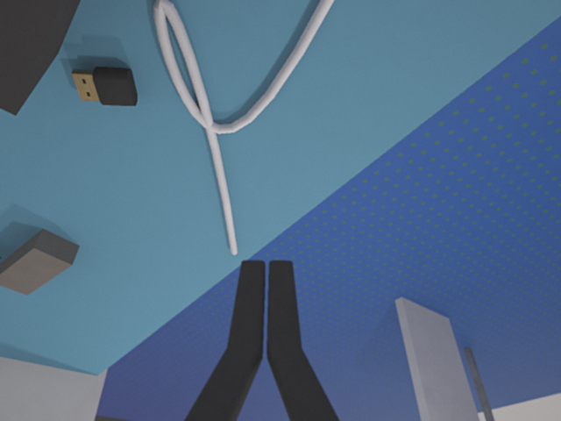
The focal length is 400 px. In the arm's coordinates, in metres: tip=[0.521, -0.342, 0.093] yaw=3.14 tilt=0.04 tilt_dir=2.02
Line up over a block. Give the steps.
Block: at (37, 262)
Going straight down, the gripper lands at: (269, 47)
Offset right in the picture ≈ -0.197 m
Offset up in the picture ≈ -0.177 m
Picture right, in the arm's axes = (cos(yaw), sin(yaw)) = (cos(3.14), sin(3.14)) = (-1.000, 0.002)
Picture up, in the arm's axes = (-sin(yaw), cos(yaw)) = (-0.002, -1.000)
Move = offset right * picture right + offset up * picture up = -0.197 * (-1.000, 0.002) + (-0.177) * (-0.002, -1.000) = (0.197, 0.177) m
Goal = tip + move = (0.521, -0.342) + (0.197, 0.177) = (0.718, -0.165) m
Distance to move = sqrt(0.197^2 + 0.177^2) = 0.265 m
Lined up already (within 0.02 m)? 0.265 >= 0.02, so no
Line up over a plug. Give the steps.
Plug: at (106, 85)
Going straight down, the gripper lands at: (269, 47)
Offset right in the picture ≈ -0.090 m
Offset up in the picture ≈ -0.016 m
Picture right, in the arm's axes = (cos(yaw), sin(yaw)) = (cos(3.14), sin(3.14)) = (-1.000, 0.002)
Picture up, in the arm's axes = (-sin(yaw), cos(yaw)) = (-0.002, -1.000)
Move = offset right * picture right + offset up * picture up = -0.090 * (-1.000, 0.002) + (-0.016) * (-0.002, -1.000) = (0.090, 0.016) m
Goal = tip + move = (0.521, -0.342) + (0.090, 0.016) = (0.611, -0.326) m
Distance to move = sqrt(0.090^2 + 0.016^2) = 0.091 m
Lined up already (within 0.02 m)? 0.091 >= 0.02, so no
